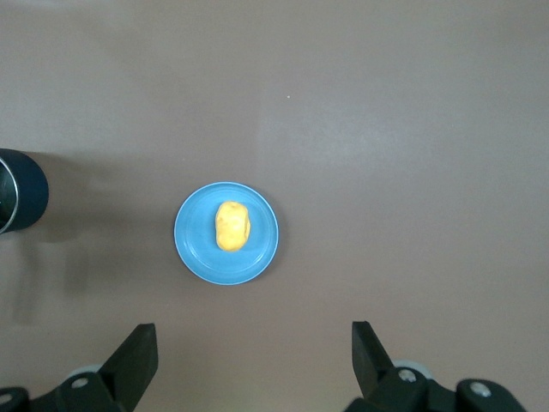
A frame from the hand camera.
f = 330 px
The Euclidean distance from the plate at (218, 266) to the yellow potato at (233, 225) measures 10.3 cm.
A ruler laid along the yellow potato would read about 9.1 cm.
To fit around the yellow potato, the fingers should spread 6.2 cm.
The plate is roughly 19.8 cm across.
